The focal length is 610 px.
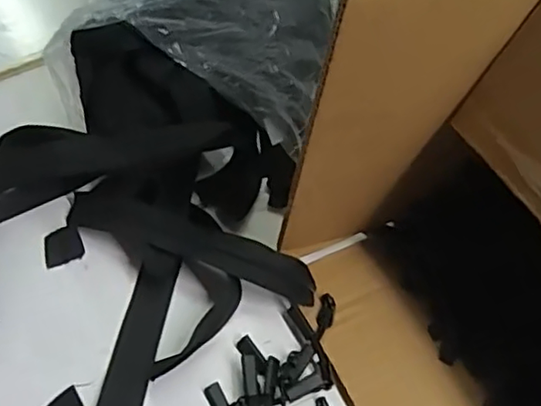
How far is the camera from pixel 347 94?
0.285 m

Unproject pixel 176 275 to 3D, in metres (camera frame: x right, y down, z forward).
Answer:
(-0.064, 0.047, 0.419)

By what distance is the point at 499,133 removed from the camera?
319 mm

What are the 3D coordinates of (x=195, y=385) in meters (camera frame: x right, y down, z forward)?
(-0.046, 0.109, 0.387)

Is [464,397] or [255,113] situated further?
[464,397]

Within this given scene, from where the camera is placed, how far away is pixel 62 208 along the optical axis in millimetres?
449

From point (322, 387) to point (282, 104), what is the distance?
0.175m

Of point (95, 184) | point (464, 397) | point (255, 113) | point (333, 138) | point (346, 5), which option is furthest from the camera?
point (95, 184)

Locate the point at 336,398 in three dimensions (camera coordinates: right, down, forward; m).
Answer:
(0.040, 0.117, 0.390)

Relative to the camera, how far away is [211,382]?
1.278 feet

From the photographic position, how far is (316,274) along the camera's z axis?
0.430m

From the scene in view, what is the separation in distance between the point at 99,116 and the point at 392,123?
8.72 inches

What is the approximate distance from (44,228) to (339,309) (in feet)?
0.698

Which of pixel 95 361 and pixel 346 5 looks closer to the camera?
pixel 346 5

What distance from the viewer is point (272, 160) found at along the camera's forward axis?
43.4 centimetres

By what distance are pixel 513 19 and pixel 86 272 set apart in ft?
1.009

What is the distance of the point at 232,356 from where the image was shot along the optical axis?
40.1 cm

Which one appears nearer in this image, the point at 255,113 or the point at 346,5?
the point at 346,5

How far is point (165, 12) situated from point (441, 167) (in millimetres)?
211

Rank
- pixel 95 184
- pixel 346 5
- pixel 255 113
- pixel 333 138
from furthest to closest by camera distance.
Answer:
pixel 95 184
pixel 255 113
pixel 333 138
pixel 346 5

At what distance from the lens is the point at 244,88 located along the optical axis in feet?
1.148

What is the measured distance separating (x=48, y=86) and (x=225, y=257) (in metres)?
0.216

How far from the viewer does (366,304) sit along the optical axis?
1.380 ft
